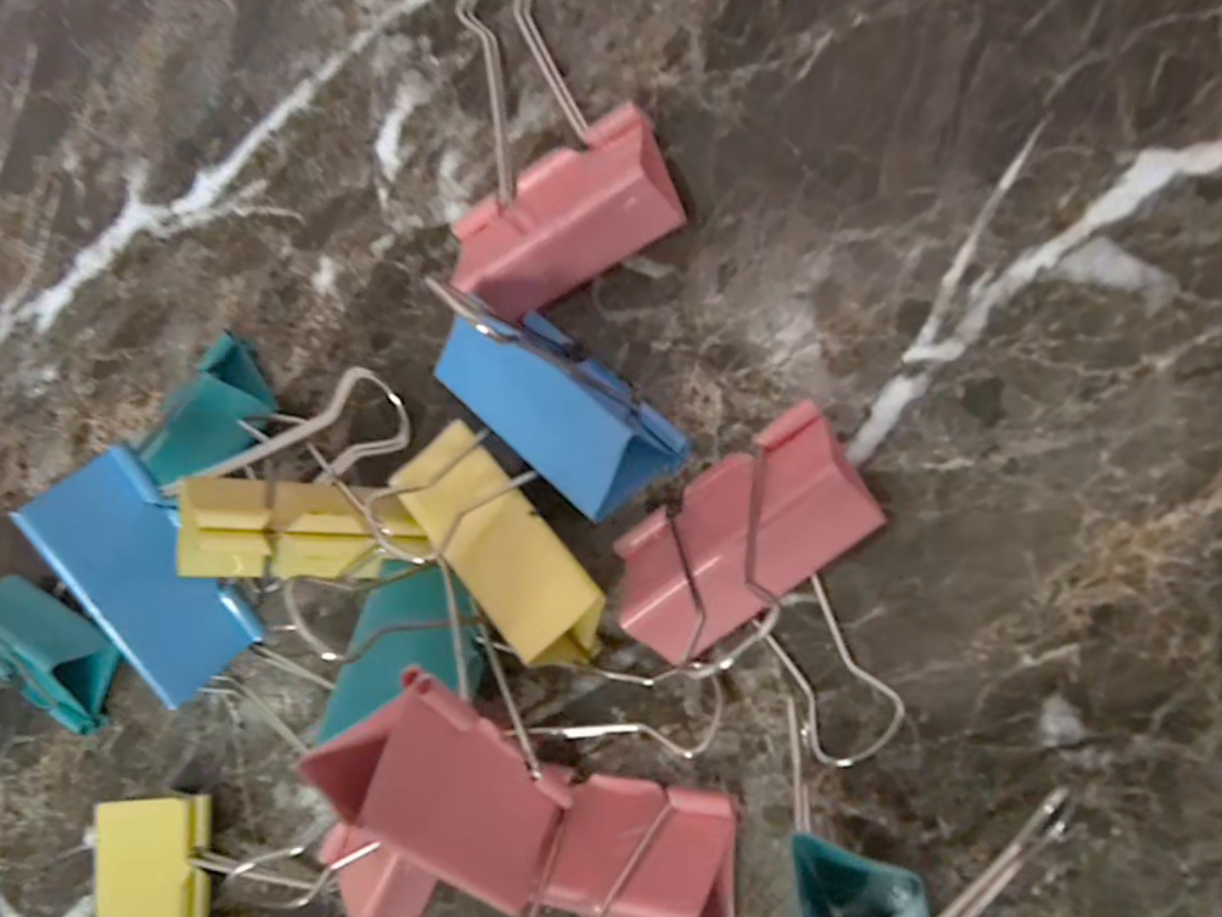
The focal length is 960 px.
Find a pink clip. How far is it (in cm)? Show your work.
Position in the image: (792, 475)
Edge pixels: (619, 622), (848, 458)
Apparent size = √((848 − 619)² + (622 − 458)²) = 282 px
Real size ≈ 5.3 cm
Depth = focal length × real size / apparent size = 960 × 5.3 / 282 = 18.0 cm
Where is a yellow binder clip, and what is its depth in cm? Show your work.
Position in the image: (256, 530)
Edge pixels: (179, 526), (368, 529)
Apparent size = √((368 − 179)² + (529 − 526)²) = 189 px
Real size ≈ 3.9 cm
Depth = focal length × real size / apparent size = 960 × 3.9 / 189 = 19.8 cm
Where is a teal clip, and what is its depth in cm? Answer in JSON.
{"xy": [227, 398], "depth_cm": 24.4}
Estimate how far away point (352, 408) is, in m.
0.248
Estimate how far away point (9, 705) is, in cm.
29.8
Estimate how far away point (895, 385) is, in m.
0.189
